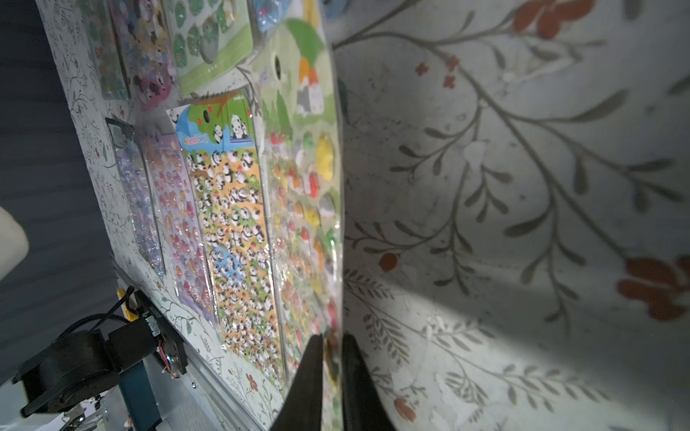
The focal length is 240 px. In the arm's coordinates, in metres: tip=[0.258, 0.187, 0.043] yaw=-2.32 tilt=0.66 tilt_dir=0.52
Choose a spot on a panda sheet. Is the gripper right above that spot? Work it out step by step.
Panda sheet: pixel (231, 224)
Where the gripper would land: (377, 302)
Offset right in the picture: about -0.130 m
Offset up in the picture: about 0.013 m
Picture right, in the arm's axes = (cos(yaw), sin(yaw)) = (cos(-2.32), sin(-2.32)) = (-0.681, -0.732)
Picture up, in the arm's axes = (-sin(yaw), cos(yaw)) = (0.732, -0.681)
Move = offset right * picture right + offset up * picture up = -0.130 * (-0.681, -0.732) + 0.013 * (0.732, -0.681) = (0.098, 0.086) m
Goal = tip + move = (0.258, 0.187) + (0.098, 0.086) = (0.356, 0.273) m
Length of the move = sqrt(0.098^2 + 0.086^2) = 0.130 m
Lined up (within 0.02 m)? 0.130 >= 0.02, so no
